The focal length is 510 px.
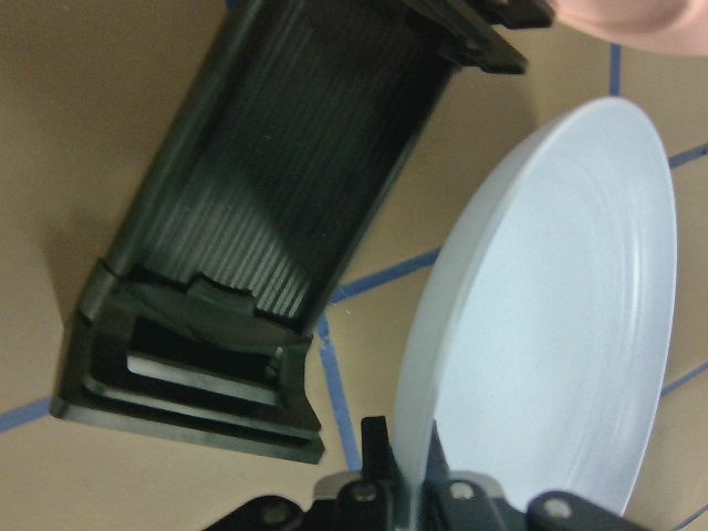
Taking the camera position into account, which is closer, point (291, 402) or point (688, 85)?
point (291, 402)

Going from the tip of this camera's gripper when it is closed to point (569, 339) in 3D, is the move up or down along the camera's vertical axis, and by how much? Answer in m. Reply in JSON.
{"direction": "up", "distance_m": 0.028}

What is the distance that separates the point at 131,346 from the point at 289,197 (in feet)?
0.336

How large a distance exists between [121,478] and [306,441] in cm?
11.9

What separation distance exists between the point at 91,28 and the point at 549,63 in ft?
0.834

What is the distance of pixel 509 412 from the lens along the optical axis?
202 mm

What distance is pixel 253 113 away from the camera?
0.239 m

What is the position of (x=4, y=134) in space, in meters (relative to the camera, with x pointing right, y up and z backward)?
(-0.144, 0.055, -0.209)

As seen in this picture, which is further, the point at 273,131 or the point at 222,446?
the point at 273,131

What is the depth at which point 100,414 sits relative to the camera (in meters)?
0.191

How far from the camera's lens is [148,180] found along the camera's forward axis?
0.232 m

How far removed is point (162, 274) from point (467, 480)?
0.181 m

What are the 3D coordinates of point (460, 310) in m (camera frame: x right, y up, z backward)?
(0.024, -0.010, -0.118)

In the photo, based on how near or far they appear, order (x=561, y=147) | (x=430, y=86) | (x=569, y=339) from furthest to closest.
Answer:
(x=430, y=86)
(x=569, y=339)
(x=561, y=147)

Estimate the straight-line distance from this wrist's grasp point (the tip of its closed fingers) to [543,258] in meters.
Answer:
0.088

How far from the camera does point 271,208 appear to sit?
25.9cm

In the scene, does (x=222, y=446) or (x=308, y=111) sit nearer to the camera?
(x=222, y=446)

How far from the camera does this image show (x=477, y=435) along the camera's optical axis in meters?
0.192

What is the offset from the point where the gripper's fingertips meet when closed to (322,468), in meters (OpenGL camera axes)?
(-0.036, -0.078, -0.185)

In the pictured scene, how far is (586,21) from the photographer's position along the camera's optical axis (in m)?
0.222

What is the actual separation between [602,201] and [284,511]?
0.524ft

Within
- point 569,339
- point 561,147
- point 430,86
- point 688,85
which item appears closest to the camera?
point 561,147

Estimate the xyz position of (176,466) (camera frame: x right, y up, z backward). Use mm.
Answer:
(-104, -114, -295)

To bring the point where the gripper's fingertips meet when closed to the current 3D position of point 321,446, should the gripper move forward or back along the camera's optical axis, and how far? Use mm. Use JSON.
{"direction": "forward", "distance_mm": 85}

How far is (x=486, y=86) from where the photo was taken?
30.4 centimetres

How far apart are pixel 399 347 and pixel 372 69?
175 millimetres

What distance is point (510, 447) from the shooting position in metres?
0.206
